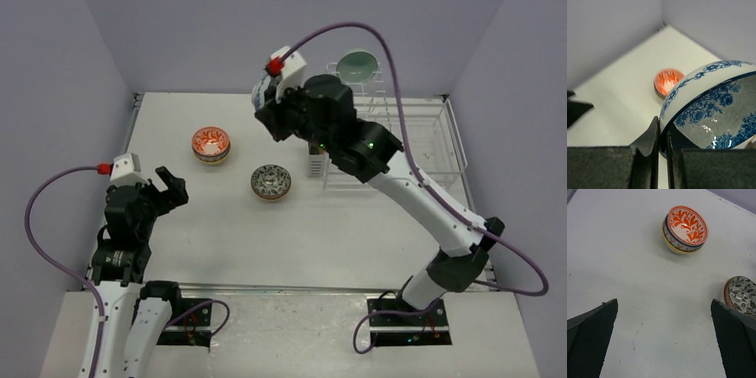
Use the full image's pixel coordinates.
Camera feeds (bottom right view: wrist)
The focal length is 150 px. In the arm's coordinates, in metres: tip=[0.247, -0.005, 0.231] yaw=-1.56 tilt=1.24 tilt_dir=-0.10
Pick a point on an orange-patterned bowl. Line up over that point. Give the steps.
Orange-patterned bowl: pixel (686, 227)
Spot straight below the gripper: (636, 330)
Offset right in the picture ≈ 0.111 m
Offset up in the picture ≈ 0.274 m
Picture right, in the arm's axes = (cos(yaw), sin(yaw)) = (cos(-1.56), sin(-1.56)) = (0.011, -1.000)
Picture up, in the arm's axes = (-sin(yaw), cos(yaw)) = (1.000, 0.011)
Move = offset right * picture right + offset up * picture up = 0.111 * (0.011, -1.000) + 0.274 * (1.000, 0.011) = (0.275, -0.108) m
Goal = tip + move = (0.247, -0.005) + (0.275, -0.108) = (0.522, -0.113) m
Length of the move = sqrt(0.275^2 + (-0.108)^2) = 0.295 m
Lined up already (within 0.02 m)? 0.295 >= 0.02, so no
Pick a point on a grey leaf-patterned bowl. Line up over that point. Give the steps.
Grey leaf-patterned bowl: pixel (746, 297)
Spot straight below the gripper: (636, 330)
Offset right in the picture ≈ 0.294 m
Offset up in the picture ≈ 0.094 m
Picture right, in the arm's axes = (cos(yaw), sin(yaw)) = (cos(-1.56), sin(-1.56)) = (0.011, -1.000)
Picture up, in the arm's axes = (-sin(yaw), cos(yaw)) = (1.000, 0.011)
Move = offset right * picture right + offset up * picture up = 0.294 * (0.011, -1.000) + 0.094 * (1.000, 0.011) = (0.097, -0.293) m
Goal = tip + move = (0.247, -0.005) + (0.097, -0.293) = (0.344, -0.298) m
Length of the move = sqrt(0.097^2 + (-0.293)^2) = 0.309 m
Lined up already (within 0.02 m)? 0.309 >= 0.02, so no
